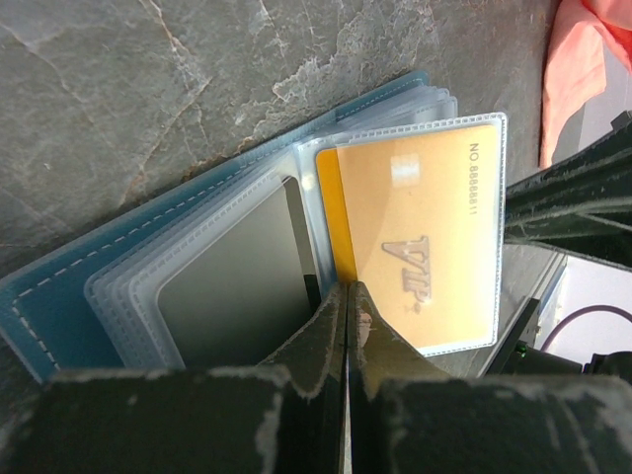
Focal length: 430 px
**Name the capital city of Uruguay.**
Montevideo

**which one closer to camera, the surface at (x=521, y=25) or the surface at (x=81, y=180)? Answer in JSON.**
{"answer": "surface at (x=81, y=180)"}

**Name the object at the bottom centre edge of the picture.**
Dark gripper jaws

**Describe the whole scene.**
A blue card holder with clear plastic sleeves lies open on a grey, stone-patterned surface, with a gold card and a grey card showing in its sleeves. Dark gripper parts reach in from the bottom and the right. Some coral-coloured fabric is visible in the top right corner.

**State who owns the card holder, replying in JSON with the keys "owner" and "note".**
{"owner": null, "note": "The photo can't show who owns the card holder."}

